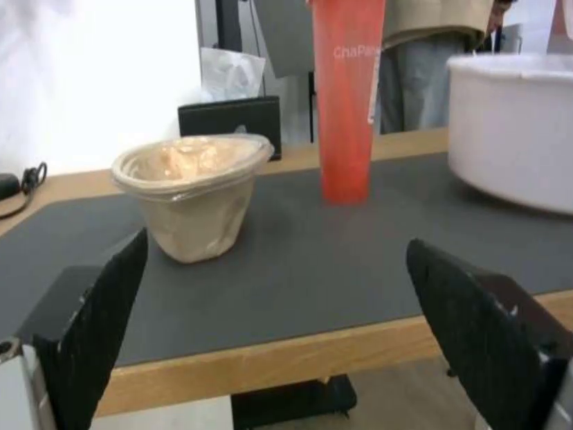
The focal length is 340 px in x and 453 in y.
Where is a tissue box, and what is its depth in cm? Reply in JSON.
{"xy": [256, 116], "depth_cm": 63.8}
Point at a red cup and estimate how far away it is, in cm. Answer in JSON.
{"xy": [346, 25], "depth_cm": 33.6}
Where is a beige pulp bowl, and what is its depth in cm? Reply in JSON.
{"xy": [192, 182], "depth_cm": 23.8}
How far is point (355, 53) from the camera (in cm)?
34.4
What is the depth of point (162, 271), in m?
0.303
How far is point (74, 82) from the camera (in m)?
0.740
